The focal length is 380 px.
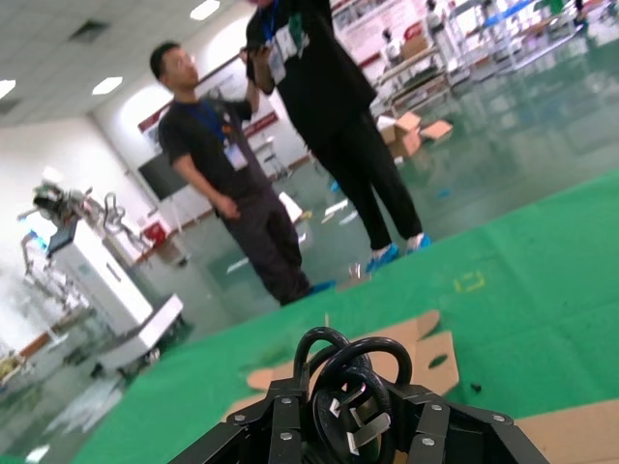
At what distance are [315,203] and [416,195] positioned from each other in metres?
1.541

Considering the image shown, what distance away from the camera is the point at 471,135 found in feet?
12.393

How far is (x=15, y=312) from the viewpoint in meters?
5.124

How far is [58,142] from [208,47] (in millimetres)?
3033

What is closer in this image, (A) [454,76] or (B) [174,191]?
(A) [454,76]

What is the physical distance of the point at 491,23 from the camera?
196.56 inches

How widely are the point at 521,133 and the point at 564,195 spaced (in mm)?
2946

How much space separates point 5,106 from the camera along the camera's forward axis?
550.3 cm

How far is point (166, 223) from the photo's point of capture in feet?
23.219

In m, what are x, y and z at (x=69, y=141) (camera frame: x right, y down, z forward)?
(-4.235, -1.624, 6.556)

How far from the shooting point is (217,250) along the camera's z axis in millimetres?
4964

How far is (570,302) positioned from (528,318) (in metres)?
0.046

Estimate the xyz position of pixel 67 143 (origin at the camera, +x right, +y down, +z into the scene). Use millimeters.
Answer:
(-4242, -1580, 6514)

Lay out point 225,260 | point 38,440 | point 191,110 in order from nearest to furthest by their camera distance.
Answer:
point 191,110 < point 38,440 < point 225,260

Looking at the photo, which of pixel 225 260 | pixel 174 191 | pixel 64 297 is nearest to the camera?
pixel 225 260

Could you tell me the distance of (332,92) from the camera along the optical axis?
5.509ft

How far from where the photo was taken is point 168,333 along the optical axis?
3072mm

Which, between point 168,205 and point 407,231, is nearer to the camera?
point 407,231

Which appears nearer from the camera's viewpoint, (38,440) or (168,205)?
(38,440)

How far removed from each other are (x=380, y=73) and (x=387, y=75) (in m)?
0.105

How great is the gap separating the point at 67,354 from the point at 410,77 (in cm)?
589.2

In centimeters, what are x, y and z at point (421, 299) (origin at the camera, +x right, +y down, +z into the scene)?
(16.4, 9.7, 56.6)

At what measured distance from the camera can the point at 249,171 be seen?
1.821 meters
